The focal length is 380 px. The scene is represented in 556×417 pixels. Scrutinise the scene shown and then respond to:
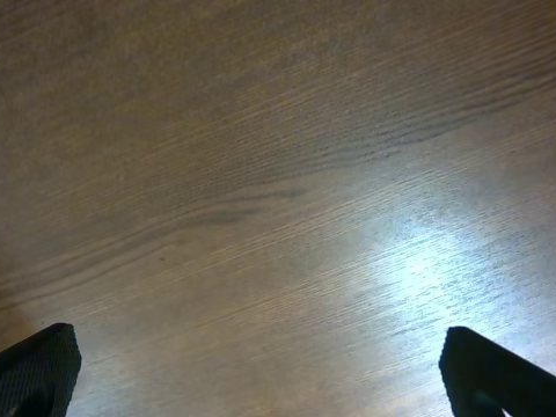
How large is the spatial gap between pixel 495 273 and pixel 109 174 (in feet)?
1.039

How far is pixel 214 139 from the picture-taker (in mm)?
263

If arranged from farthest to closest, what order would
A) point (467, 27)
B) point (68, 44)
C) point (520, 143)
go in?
point (520, 143) > point (467, 27) > point (68, 44)

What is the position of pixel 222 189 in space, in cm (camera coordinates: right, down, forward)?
(-4.1, -1.4, 27.4)

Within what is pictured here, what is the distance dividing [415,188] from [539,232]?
0.377ft

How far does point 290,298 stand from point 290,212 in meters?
0.074

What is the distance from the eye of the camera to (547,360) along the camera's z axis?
1.166ft

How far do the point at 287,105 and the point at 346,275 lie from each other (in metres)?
0.142

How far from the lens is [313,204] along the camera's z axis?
28.5 cm

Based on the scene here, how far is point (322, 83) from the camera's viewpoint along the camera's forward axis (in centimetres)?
25.9

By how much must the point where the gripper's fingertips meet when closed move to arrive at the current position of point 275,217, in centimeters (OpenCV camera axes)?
(0.2, -2.8, 19.0)

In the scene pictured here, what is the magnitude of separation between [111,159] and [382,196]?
20.0 centimetres

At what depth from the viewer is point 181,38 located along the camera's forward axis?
9.47 inches

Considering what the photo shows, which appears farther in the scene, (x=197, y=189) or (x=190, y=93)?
(x=197, y=189)

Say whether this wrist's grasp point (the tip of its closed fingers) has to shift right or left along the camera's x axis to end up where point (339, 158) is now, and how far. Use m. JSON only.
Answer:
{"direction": "right", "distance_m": 0.050}

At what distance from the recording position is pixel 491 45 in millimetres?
262

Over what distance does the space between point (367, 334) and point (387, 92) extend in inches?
7.83

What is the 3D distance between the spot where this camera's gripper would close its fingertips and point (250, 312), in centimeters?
22.1

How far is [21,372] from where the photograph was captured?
7.1cm

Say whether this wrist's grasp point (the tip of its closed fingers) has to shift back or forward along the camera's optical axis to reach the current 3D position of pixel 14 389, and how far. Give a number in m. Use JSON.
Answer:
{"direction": "back", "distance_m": 0.026}

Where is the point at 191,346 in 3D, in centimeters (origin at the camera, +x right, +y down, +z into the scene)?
(-7.3, 11.7, 31.4)

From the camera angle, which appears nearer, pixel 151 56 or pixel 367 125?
pixel 151 56

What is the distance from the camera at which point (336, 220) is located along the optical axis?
0.291 meters

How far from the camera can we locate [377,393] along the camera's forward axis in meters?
0.349

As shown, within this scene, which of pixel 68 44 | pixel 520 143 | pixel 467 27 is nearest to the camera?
pixel 68 44

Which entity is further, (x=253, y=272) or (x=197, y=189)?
(x=253, y=272)

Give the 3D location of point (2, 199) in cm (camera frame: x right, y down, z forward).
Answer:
(-19.9, -0.6, 26.0)
